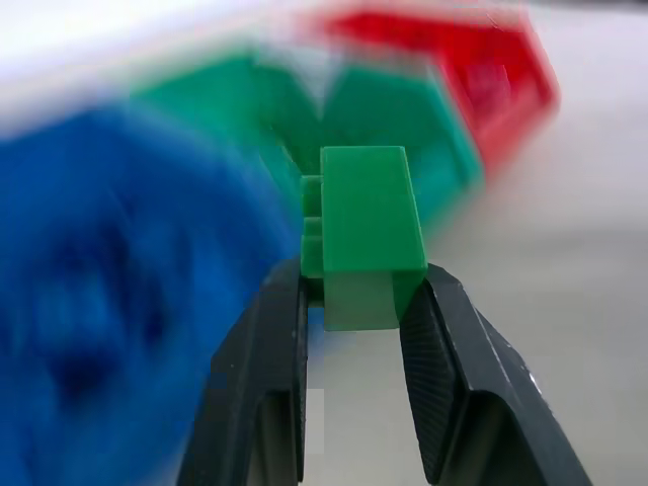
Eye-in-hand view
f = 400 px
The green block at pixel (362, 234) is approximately 2.5 centimeters in width.
